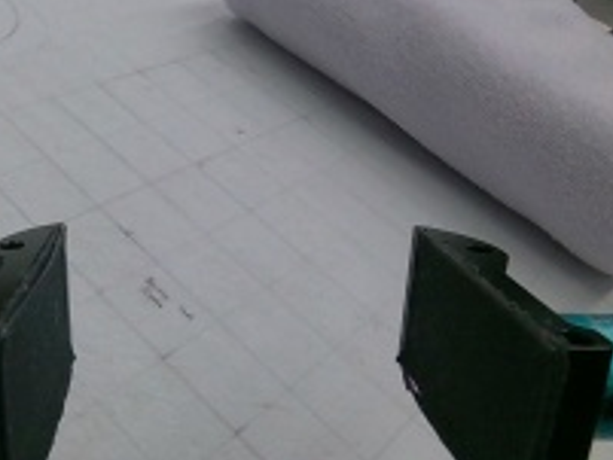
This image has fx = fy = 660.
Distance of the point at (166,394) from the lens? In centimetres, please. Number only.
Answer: 14.0
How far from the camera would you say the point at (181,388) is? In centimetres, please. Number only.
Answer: 14.3
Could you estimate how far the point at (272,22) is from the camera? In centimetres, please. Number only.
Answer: 26.5
